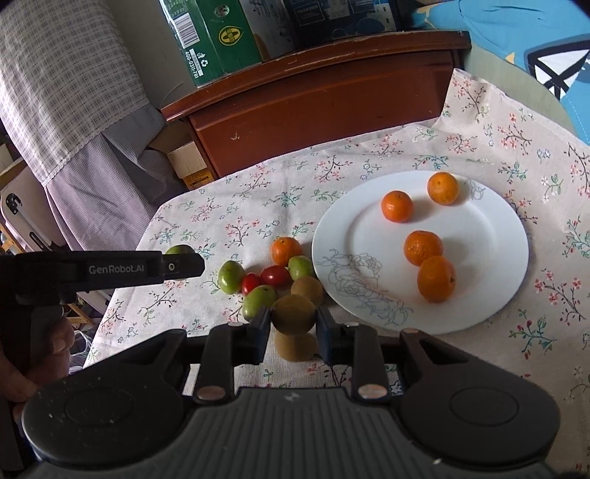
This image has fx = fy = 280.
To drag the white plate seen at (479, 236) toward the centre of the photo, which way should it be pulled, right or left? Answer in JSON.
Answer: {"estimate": "left"}
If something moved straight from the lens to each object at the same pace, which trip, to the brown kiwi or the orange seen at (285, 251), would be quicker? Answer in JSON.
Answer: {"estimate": "the brown kiwi"}
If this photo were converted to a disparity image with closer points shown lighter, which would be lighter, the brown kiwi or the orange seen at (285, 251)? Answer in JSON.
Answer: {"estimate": "the brown kiwi"}
